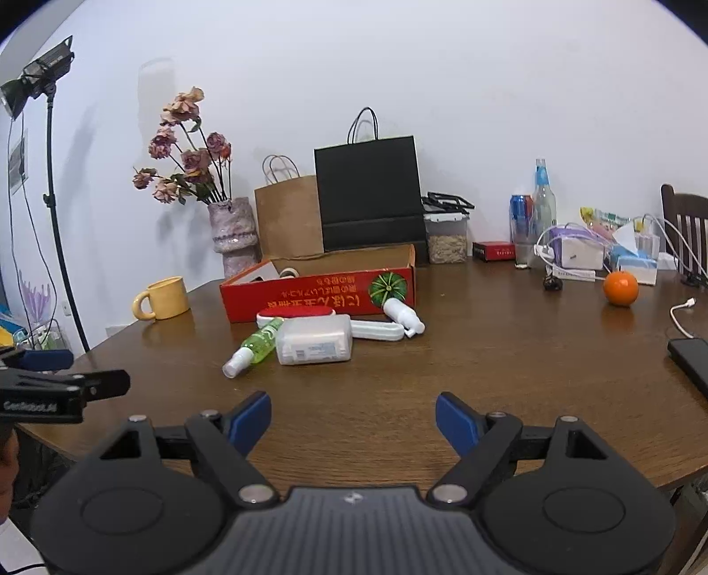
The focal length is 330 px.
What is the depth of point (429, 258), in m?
0.801
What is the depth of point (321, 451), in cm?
24.5
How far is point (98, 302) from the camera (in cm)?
123.1
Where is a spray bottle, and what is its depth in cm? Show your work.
Location: (259, 344)
Edges: (247, 338), (264, 359)
Size in the image = sqrt((264 - 247)**2 + (359 - 338)**2) = 27 px
Actual size ~ 3.4 cm
Depth = focal length * actual size / size in the image = 330 * 3.4 / 27 = 41.6 cm
